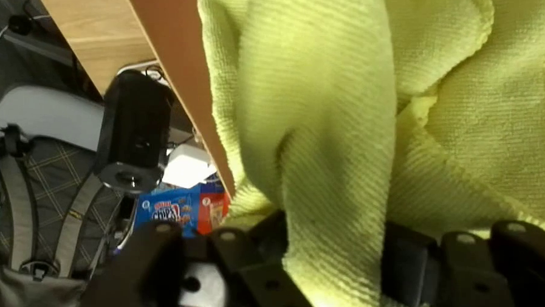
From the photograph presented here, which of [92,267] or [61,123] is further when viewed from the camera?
[92,267]

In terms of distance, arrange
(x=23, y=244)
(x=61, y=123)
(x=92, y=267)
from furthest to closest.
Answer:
(x=92, y=267)
(x=23, y=244)
(x=61, y=123)

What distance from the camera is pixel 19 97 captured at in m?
1.12

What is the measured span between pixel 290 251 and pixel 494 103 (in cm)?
8.8

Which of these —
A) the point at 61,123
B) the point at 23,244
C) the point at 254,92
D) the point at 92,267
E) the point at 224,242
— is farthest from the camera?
the point at 92,267

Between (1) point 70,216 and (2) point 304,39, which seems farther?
(1) point 70,216

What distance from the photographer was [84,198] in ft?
4.31

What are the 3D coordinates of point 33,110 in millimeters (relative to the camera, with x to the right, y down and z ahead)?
(-650, -118, 1155)

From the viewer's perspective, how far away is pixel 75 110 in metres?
1.17

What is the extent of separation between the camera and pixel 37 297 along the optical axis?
4.396 ft

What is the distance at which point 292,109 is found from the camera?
14.2cm

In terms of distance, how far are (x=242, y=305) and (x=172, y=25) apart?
262 millimetres

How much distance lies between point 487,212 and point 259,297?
0.09m

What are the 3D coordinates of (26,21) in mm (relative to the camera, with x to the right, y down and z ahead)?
(-898, -483, 1546)

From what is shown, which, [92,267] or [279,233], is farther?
[92,267]

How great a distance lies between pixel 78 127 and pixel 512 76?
4.074 feet

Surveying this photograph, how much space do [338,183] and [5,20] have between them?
184.2cm

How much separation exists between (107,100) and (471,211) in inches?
26.46

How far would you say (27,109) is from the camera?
1.15 m

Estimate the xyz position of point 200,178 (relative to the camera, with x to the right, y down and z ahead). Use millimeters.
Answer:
(-122, 42, 739)

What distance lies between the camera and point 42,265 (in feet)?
4.35

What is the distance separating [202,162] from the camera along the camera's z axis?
702 mm

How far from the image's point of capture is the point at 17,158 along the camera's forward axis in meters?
1.23
